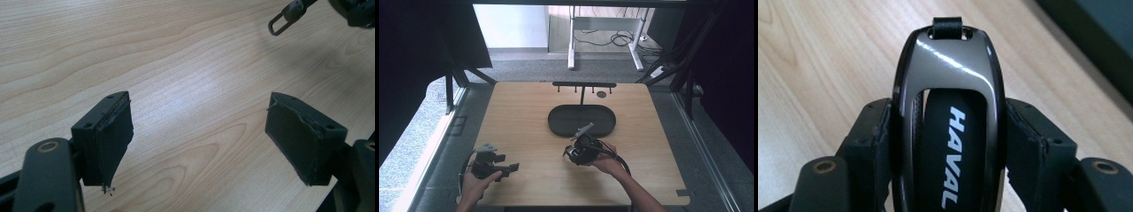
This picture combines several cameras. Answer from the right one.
From the viewpoint of this shot, is the point at (x=773, y=71) under 3 inches away?
No.
So how far away from us is the key fob at pixel (x=949, y=154) in this picture? Reply in plain English.
From the lens, the key fob at pixel (x=949, y=154) is about 3.3 inches away.
What's the camera's distance to the point at (x=876, y=94)? Reply in plain English.
The estimated depth of the point at (x=876, y=94) from the camera is 7.1 inches.
If I'm looking through this camera, how far away is the point at (x=912, y=202)? Reply in plain English.
The depth of the point at (x=912, y=202) is 3.2 inches.
